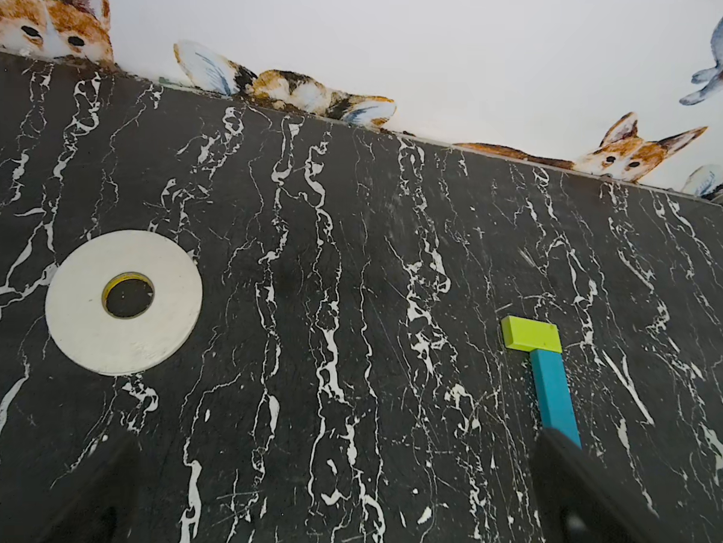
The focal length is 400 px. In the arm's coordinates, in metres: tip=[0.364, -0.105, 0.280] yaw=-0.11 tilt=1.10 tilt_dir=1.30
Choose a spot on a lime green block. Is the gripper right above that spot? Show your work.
Lime green block: pixel (529, 335)
Spot straight below the gripper: (235, 502)
Error right in the picture: about 0.284 m
Error up in the picture: about 0.141 m
Picture right, in the arm's axes = (cos(yaw), sin(yaw)) = (cos(-0.11), sin(-0.11)) = (0.994, -0.110)
Picture up, in the arm's axes = (-sin(yaw), cos(yaw)) = (0.110, 0.994)
Move = error right * picture right + error up * picture up = 0.284 * (0.994, -0.110) + 0.141 * (0.110, 0.994) = (0.298, 0.109) m
New position = tip + move = (0.364, -0.105) + (0.298, 0.109) = (0.662, 0.004) m
Distance to move = sqrt(0.298^2 + 0.109^2) = 0.317 m
Lined up (within 0.02 m)? 0.317 >= 0.02, so no
